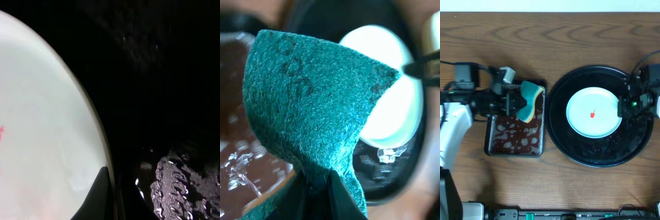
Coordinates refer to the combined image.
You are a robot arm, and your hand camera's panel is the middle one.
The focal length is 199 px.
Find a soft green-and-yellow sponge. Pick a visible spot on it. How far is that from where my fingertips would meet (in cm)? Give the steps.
Where the fingertips would meet: at (315, 181), depth ≈ 9.5 cm
Soft green-and-yellow sponge: at (303, 104), depth ≈ 8.3 cm
Forward = object depth - fingertip depth = 8.3 - 9.5 = -1.2 cm
Right of the fingertips ≈ -0.5 cm
Down from the fingertips ≈ -3.6 cm
Total distance = √(forward² + right² + down²) = √((-1.2)² + (-0.5)² + (-3.6)²) = 3.8 cm
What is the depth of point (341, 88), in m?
0.085
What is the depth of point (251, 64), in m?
0.090
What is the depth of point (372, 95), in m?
0.086
